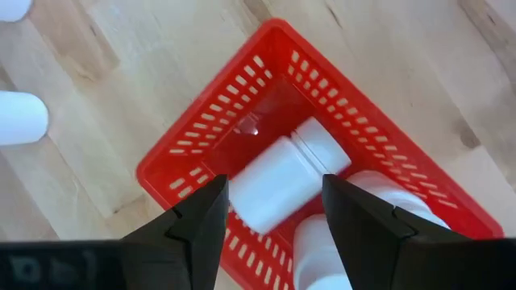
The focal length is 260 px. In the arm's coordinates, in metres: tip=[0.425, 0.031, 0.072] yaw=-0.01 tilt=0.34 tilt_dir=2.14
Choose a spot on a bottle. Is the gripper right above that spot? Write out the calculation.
Bottle: at (276, 184)
Going straight down, the gripper lands at: (287, 171)
Offset right in the picture ≈ -0.007 m
Offset up in the picture ≈ -0.008 m
Picture right, in the arm's axes = (cos(yaw), sin(yaw)) = (cos(-0.01), sin(-0.01)) = (1.000, -0.010)
Picture up, in the arm's axes = (-sin(yaw), cos(yaw)) = (0.010, 1.000)
Move = offset right × picture right + offset up × picture up = -0.007 × (1.000, -0.010) + (-0.008) × (0.010, 1.000) = (-0.007, -0.008) m
Target = tip + move = (0.425, 0.031) + (-0.007, -0.008) = (0.418, 0.023) m
Length of the move = √((-0.007)² + (-0.008)²) = 0.011 m
Lined up (within 0.02 m)? 0.011 < 0.02, so yes
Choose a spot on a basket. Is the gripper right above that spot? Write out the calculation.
Basket: at (278, 85)
Going straight down, the gripper lands at: (287, 171)
Offset right in the picture ≈ -0.011 m
Offset up in the picture ≈ 0.054 m
Picture right, in the arm's axes = (cos(yaw), sin(yaw)) = (cos(-0.01), sin(-0.01)) = (1.000, -0.010)
Picture up, in the arm's axes = (-sin(yaw), cos(yaw)) = (0.010, 1.000)
Move = offset right × picture right + offset up × picture up = -0.011 × (1.000, -0.010) + 0.054 × (0.010, 1.000) = (-0.010, 0.054) m
Target = tip + move = (0.425, 0.031) + (-0.010, 0.054) = (0.415, 0.085) m
Length of the move = √((-0.010)² + 0.054²) = 0.055 m
Lined up (within 0.02 m)? 0.055 ≥ 0.02, so no
